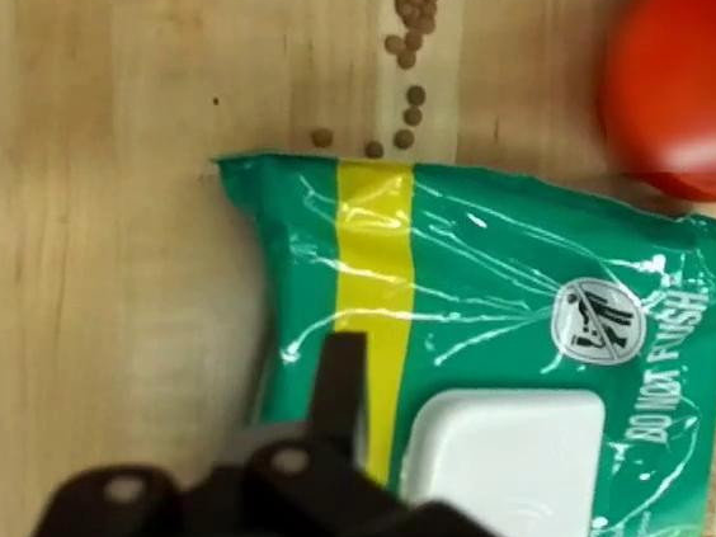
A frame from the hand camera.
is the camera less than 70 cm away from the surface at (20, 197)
yep
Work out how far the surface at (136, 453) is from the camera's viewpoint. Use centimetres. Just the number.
31
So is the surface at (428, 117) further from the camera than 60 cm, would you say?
nope
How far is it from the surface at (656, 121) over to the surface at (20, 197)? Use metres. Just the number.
0.19
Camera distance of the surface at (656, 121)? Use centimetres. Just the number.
27
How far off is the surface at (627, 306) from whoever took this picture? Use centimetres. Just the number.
27
